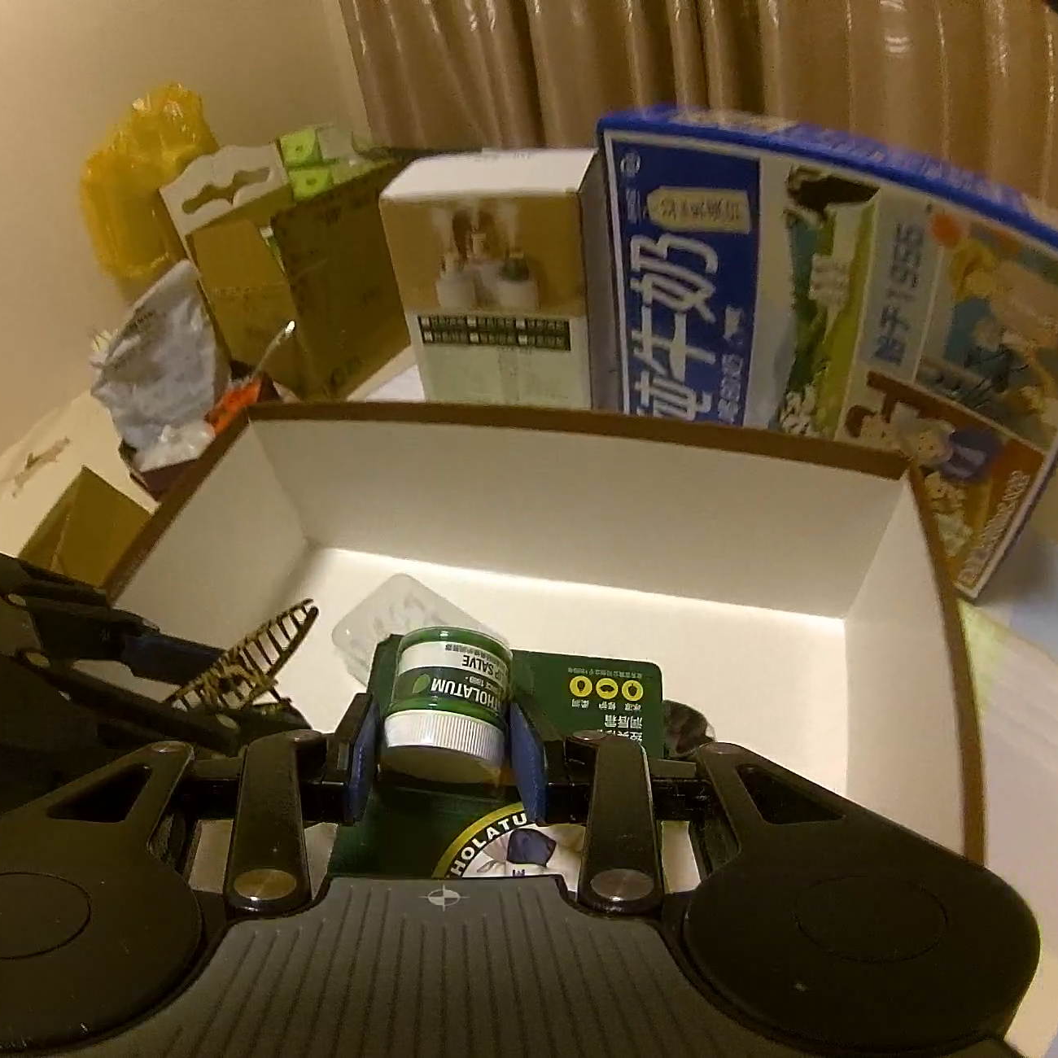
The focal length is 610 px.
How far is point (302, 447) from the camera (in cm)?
32.6
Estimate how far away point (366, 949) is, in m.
0.05
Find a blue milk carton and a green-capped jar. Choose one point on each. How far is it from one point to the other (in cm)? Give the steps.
Blue milk carton: at (808, 281), depth ≈ 23.7 cm
Green-capped jar: at (446, 714), depth ≈ 12.5 cm
Gap across the image ≈ 24.7 cm
Depth gap = 23.7 − 12.5 = 11.2 cm
Straight-line distance = √(gap across the image² + depth gap²) = √(24.7² + 11.2²) = 27.1 cm
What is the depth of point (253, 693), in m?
0.20
